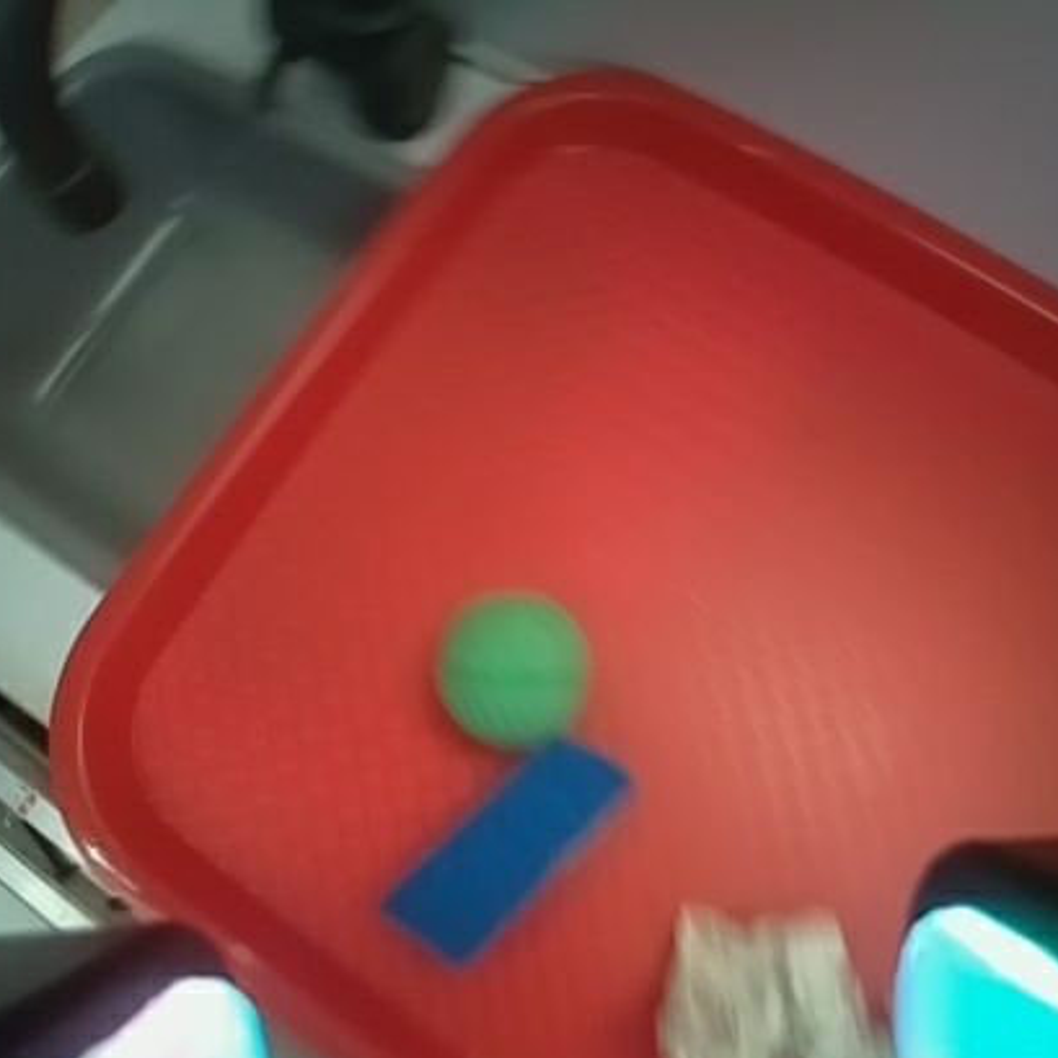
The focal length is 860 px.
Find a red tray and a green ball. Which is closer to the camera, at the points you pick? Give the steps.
Red tray: pixel (906, 549), depth ≈ 25.2 cm
Green ball: pixel (516, 653), depth ≈ 21.2 cm
Comparison: 21.2 < 25.2
Closer: green ball
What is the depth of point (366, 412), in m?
0.263
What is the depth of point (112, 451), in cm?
27.0
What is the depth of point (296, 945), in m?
0.236
